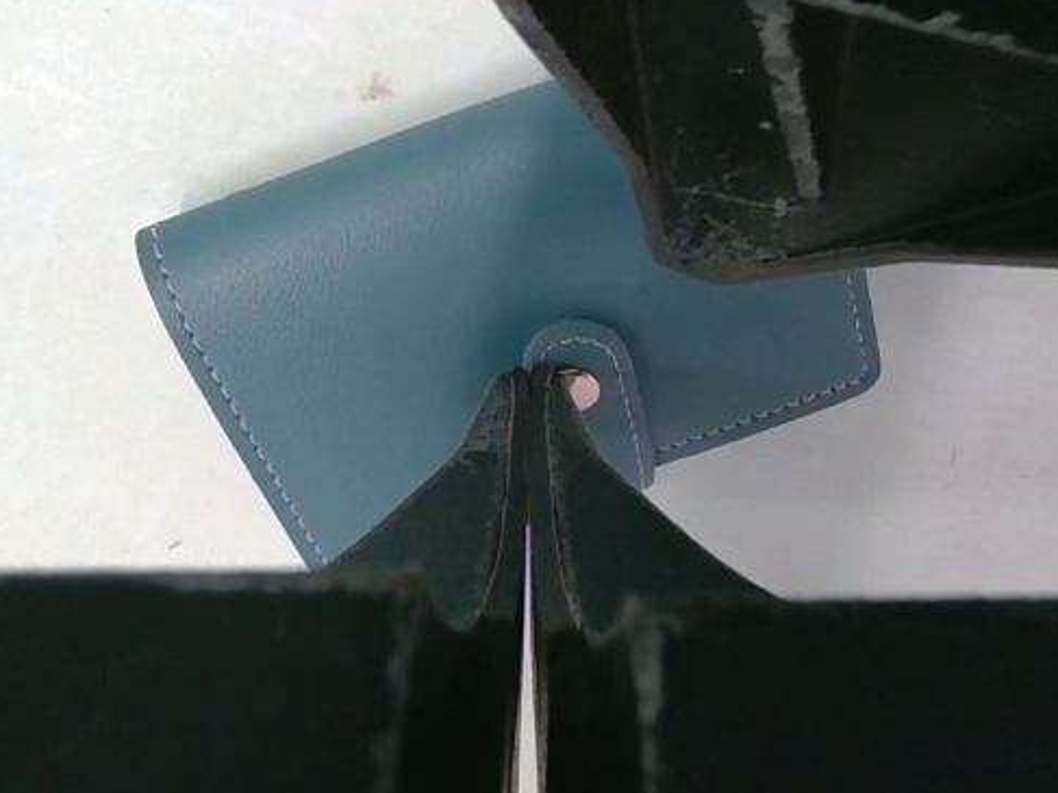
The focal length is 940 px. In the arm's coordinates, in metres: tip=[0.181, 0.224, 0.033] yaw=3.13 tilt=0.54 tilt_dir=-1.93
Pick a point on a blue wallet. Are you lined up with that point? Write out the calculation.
Blue wallet: pixel (437, 263)
Where the gripper would land: (500, 326)
Error right in the image ≈ -0.013 m
Error up in the image ≈ 0.020 m
Image right, in the arm's axes = (cos(yaw), sin(yaw)) = (cos(3.13), sin(3.13)) = (-1.000, 0.012)
Image up, in the arm's axes = (-sin(yaw), cos(yaw)) = (-0.012, -1.000)
Move = error right × image right + error up × image up = -0.013 × (-1.000, 0.012) + 0.020 × (-0.012, -1.000) = (0.013, -0.020) m
Goal = tip + move = (0.181, 0.224) + (0.013, -0.020) = (0.194, 0.204) m
Distance to move = √(0.013² + (-0.020)²) = 0.024 m
Lined up (within 0.02 m)? 0.024 ≥ 0.02, so no
